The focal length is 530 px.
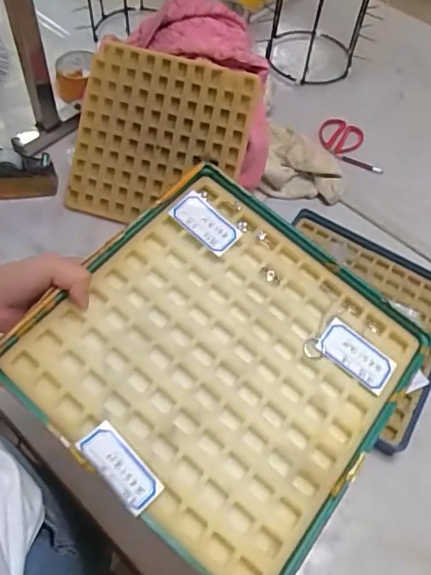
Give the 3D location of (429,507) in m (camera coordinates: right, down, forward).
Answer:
(0.247, 0.252, 0.630)

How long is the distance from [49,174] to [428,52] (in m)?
0.782

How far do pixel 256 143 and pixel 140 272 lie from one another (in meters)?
0.375

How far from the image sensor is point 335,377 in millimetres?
456

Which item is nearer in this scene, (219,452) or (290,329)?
(219,452)

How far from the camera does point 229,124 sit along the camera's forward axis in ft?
2.473

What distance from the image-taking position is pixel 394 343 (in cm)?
47.9

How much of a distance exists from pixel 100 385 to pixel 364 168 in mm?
666

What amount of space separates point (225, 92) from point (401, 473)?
552mm

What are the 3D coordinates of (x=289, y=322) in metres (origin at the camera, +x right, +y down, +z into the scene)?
(0.066, 0.031, 0.474)

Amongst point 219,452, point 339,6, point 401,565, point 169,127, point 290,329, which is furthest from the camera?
point 339,6

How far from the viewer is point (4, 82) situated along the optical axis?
99.9 cm

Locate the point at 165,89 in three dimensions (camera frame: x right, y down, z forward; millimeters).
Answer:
(-75, -295, 764)

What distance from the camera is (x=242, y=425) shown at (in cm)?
43.5

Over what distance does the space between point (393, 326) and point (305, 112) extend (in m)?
0.651

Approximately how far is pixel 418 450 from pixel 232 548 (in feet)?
1.179

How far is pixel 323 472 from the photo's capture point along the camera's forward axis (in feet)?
1.383

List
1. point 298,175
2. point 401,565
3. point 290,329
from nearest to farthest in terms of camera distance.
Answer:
1. point 290,329
2. point 401,565
3. point 298,175

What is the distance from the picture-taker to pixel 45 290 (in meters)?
0.433

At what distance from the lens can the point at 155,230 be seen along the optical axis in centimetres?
48.6

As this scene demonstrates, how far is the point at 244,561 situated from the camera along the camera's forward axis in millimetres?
391

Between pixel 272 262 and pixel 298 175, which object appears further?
pixel 298 175

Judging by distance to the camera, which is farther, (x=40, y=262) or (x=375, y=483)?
(x=375, y=483)
